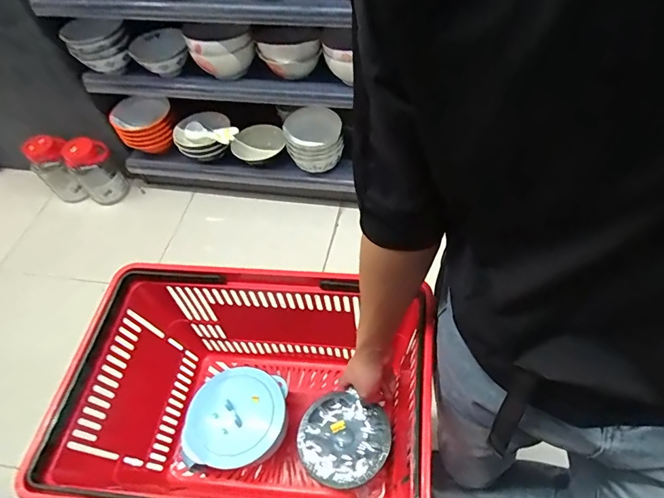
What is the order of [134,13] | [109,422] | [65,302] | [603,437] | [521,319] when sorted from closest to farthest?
1. [521,319]
2. [603,437]
3. [109,422]
4. [134,13]
5. [65,302]

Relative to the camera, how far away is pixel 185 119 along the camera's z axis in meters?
1.558

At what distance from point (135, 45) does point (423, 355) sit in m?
1.349

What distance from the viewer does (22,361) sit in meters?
1.481

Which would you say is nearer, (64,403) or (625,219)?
(625,219)

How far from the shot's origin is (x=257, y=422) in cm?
64.4

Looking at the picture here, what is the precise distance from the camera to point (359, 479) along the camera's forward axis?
0.607m

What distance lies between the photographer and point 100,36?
4.497ft

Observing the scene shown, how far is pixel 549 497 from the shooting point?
0.608 meters

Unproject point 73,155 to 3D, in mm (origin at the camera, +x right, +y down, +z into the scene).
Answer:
(-960, -345, 1705)

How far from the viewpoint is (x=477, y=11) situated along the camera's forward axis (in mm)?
208

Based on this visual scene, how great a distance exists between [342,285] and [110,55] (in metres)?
1.219

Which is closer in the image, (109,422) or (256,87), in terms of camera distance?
(109,422)

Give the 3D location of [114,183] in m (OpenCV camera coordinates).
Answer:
(-0.818, -0.241, 1.704)

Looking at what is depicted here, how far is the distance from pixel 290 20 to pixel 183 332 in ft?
2.938

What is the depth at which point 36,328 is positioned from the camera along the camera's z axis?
59.07 inches

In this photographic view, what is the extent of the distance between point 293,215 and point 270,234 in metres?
0.179

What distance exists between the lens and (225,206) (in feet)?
6.194

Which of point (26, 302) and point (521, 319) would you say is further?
point (26, 302)

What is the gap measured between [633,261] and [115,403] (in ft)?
2.151

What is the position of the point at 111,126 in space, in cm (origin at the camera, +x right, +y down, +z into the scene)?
(-78.7, -43.6, 163.1)

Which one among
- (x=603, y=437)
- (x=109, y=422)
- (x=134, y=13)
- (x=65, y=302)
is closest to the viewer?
(x=603, y=437)

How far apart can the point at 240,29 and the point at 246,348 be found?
0.937 meters
